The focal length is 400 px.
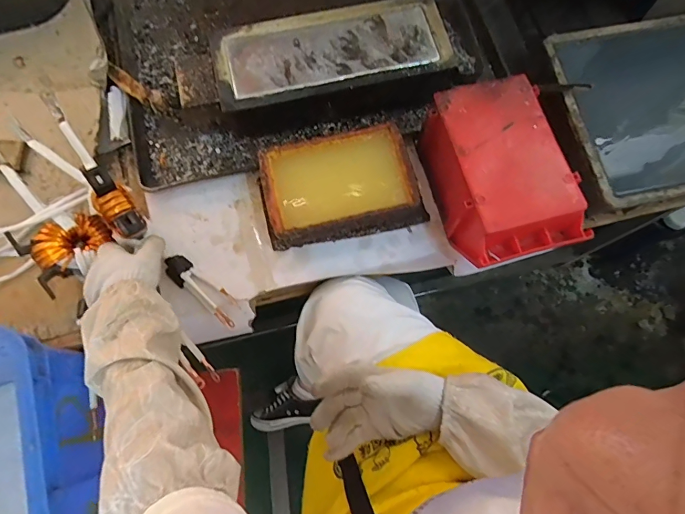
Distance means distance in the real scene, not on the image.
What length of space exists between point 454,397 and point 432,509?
0.155 metres

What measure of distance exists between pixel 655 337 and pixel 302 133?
1.407 meters

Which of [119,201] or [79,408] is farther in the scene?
[119,201]

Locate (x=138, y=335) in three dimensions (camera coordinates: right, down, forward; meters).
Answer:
(-0.196, 0.076, 0.402)

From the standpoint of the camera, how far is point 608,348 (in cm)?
134.5

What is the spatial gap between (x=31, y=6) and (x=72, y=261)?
1.552 feet

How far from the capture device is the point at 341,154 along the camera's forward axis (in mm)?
572

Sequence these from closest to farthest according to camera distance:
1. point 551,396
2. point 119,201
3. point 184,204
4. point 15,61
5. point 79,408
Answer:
1. point 79,408
2. point 119,201
3. point 184,204
4. point 15,61
5. point 551,396

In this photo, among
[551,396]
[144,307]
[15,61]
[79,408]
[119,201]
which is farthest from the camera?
[551,396]

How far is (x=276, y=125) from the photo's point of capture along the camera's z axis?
0.633 meters

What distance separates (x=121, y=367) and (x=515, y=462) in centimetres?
39.2

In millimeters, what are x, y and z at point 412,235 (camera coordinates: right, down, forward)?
(103, -31, 590)

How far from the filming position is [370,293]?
0.522 metres

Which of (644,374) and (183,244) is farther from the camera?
(644,374)

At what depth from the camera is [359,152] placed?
57.0cm

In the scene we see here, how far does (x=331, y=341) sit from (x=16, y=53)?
72.6 centimetres

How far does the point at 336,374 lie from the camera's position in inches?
17.49

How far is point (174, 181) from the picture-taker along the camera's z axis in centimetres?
62.2

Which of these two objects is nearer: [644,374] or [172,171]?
[172,171]

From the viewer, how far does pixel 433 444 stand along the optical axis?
18.38 inches

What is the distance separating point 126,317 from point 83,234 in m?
0.239

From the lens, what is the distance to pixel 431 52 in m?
0.581

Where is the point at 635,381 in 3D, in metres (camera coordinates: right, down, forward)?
(0.983, 0.416, 1.309)
